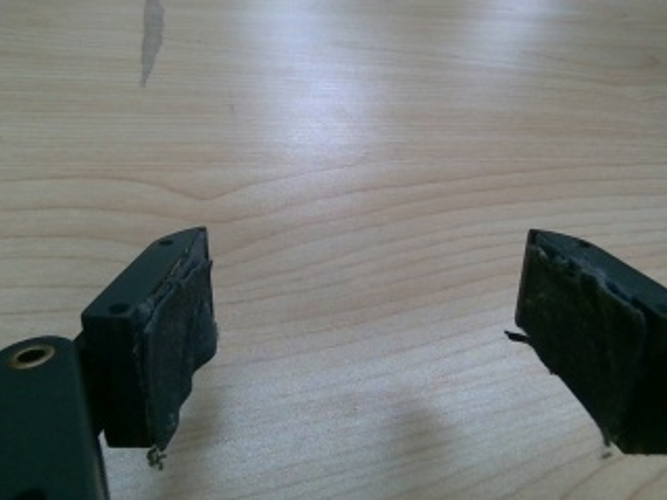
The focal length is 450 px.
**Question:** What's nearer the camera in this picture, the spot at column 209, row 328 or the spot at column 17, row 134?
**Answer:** The spot at column 209, row 328

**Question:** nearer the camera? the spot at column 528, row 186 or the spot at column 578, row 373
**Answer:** The spot at column 578, row 373

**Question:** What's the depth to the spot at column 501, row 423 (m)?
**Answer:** Approximately 0.119 meters

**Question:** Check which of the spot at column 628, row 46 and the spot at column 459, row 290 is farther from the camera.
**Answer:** The spot at column 628, row 46

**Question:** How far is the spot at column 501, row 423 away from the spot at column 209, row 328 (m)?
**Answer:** Approximately 0.080 meters

